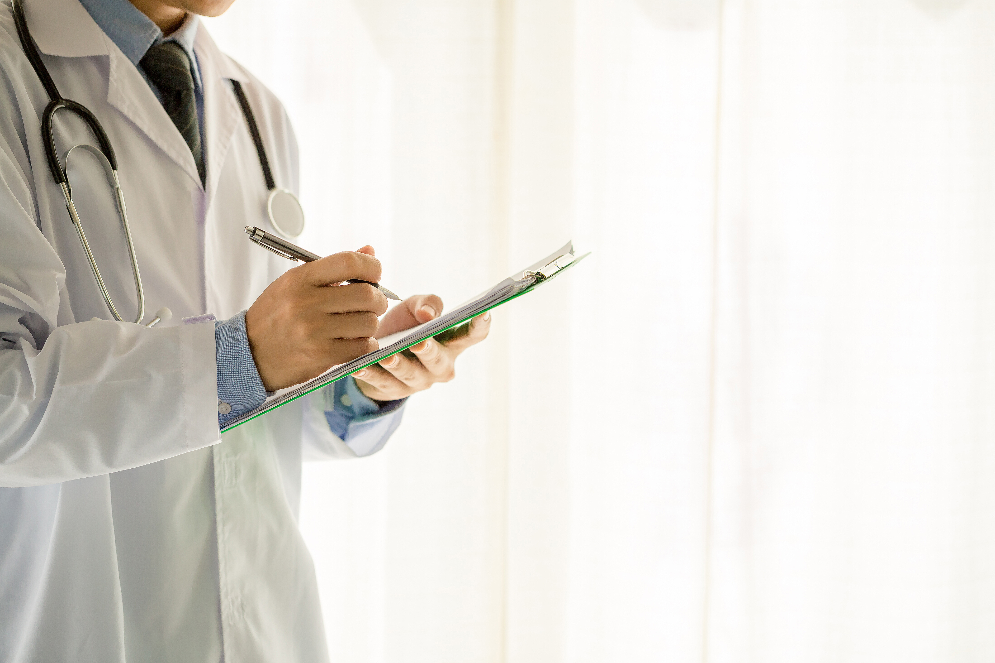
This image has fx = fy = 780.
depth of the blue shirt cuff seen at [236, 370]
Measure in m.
0.606

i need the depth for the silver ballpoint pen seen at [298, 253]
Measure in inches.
25.1

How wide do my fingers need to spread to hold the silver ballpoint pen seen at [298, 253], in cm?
1.1

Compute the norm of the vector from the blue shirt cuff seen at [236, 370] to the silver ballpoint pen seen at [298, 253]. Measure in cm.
10.6

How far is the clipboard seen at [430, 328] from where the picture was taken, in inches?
22.6

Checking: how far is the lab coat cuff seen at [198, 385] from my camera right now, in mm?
603

